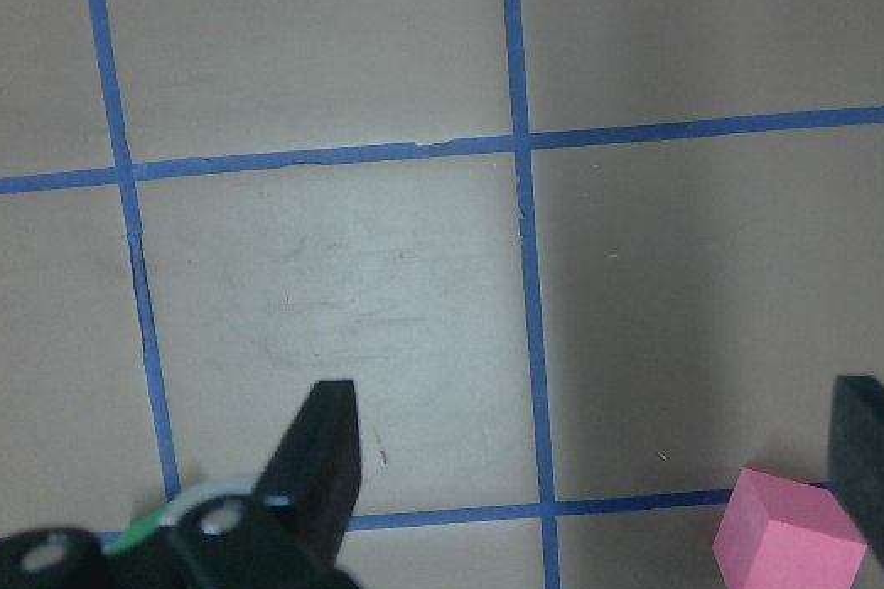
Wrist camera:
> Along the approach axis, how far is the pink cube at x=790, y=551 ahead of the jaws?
~25.1 centimetres
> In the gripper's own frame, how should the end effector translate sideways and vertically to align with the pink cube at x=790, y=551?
right 12.6 centimetres, down 21.4 centimetres
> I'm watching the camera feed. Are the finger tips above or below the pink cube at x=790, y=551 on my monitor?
above
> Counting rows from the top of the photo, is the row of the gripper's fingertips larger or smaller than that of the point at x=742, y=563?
smaller
